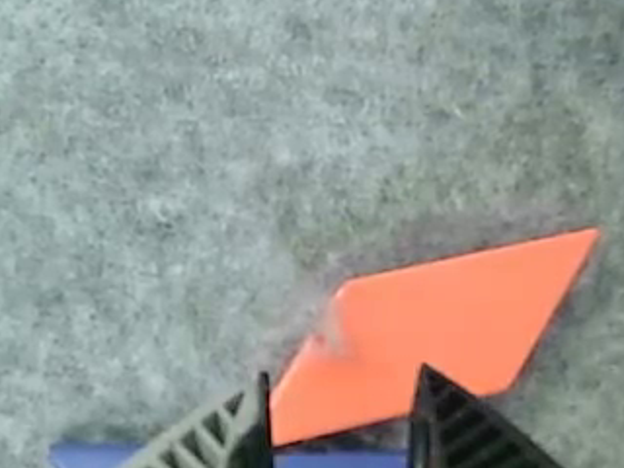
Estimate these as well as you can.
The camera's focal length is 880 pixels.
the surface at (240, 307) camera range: 16.3 centimeters
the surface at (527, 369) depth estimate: 16.5 centimeters
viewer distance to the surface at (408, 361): 15.4 centimeters
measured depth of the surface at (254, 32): 16.7 centimeters
